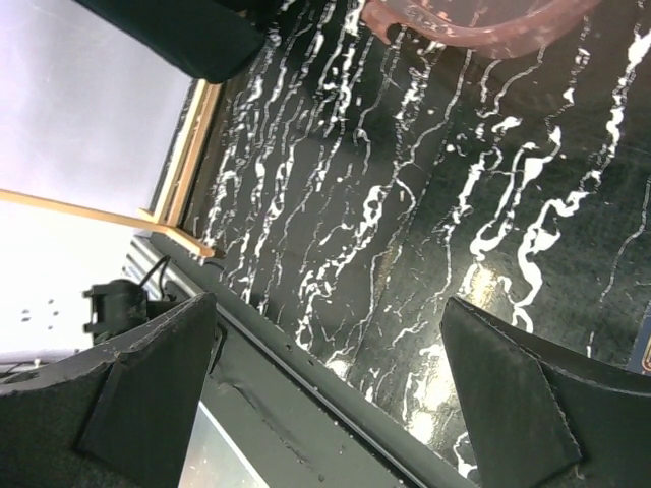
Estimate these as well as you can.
what depth is the spot at pixel (255, 450) at
Roughly 19 in.
Please compute the straight-line distance between the spot at pixel (399, 320) and the spot at pixel (245, 178).
Roughly 13 in.
I'd like to know how much farther the spot at pixel (182, 296) is than the spot at pixel (490, 177) from where the camera is.
Roughly 12 in.
Can you tell me whether the spot at pixel (42, 436) or the spot at pixel (399, 320) is closer to the camera?
The spot at pixel (42, 436).
Let me know the depth of the spot at pixel (477, 398).
Roughly 4 in.
Give the depth of the spot at pixel (245, 178) relative to the camera.
Roughly 23 in.
